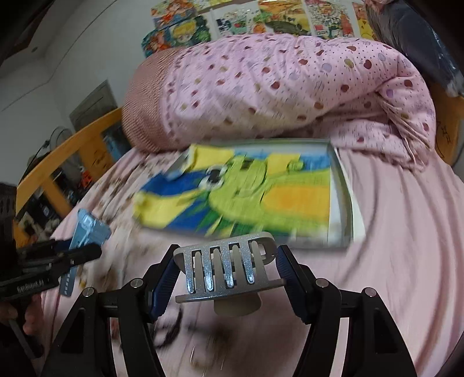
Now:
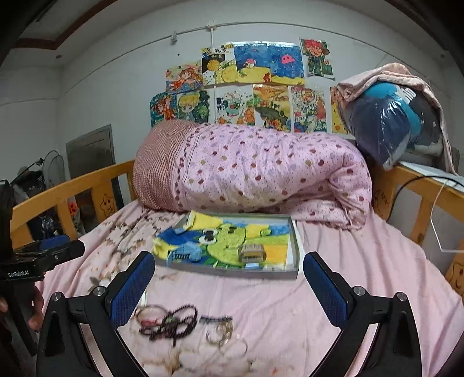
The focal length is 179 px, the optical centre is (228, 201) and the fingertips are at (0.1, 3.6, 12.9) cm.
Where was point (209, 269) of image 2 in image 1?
[207, 232]
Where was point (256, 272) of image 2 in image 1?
[280, 239]
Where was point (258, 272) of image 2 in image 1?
[285, 239]
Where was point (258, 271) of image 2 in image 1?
[284, 237]
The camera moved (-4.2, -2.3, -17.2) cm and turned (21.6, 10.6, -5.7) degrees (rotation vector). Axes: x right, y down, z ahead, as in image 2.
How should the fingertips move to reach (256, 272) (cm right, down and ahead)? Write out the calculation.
Same point in image 1: (280, 239)
Lens distortion: small
Corrected for the turn = (280, 239) rotated by (-21.6, -10.6, 5.7) degrees = (243, 321)
Parallax in y = 321 − 272 = 49 px
Pixels from centre = 321 − 201 = 120 px
Depth = (focal length × move down − pixels from centre × move ahead) / parallax = (179 × (-2.3) − 120 × (-17.2)) / 49 = (-411.7 − (-2064)) / 49 = 1652.3 / 49 = 33.7 cm
Right of the camera ≈ 5.5 cm
Down from the camera ≈ 14.2 cm
From the fingertips = (right, down, depth) − fingertips = (5.5, 14.2, 33.7) − (0.1, 3.6, 12.9) = (5.4, 10.6, 20.8) cm
Between the fingers? no
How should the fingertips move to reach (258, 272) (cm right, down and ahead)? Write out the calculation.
Same point in image 1: (285, 239)
Lens distortion: small
Corrected for the turn = (285, 239) rotated by (-21.6, -10.6, 5.7) degrees = (248, 321)
Parallax in y = 321 − 272 = 49 px
Pixels from centre = 321 − 201 = 120 px
Depth = (focal length × move down − pixels from centre × move ahead) / parallax = (179 × (-2.3) − 120 × (-17.2)) / 49 = (-411.7 − (-2064)) / 49 = 1652.3 / 49 = 33.7 cm
Right of the camera ≈ 6.1 cm
Down from the camera ≈ 14.3 cm
From the fingertips = (right, down, depth) − fingertips = (6.1, 14.3, 33.7) − (0.1, 3.6, 12.9) = (6.0, 10.7, 20.8) cm
Between the fingers? no
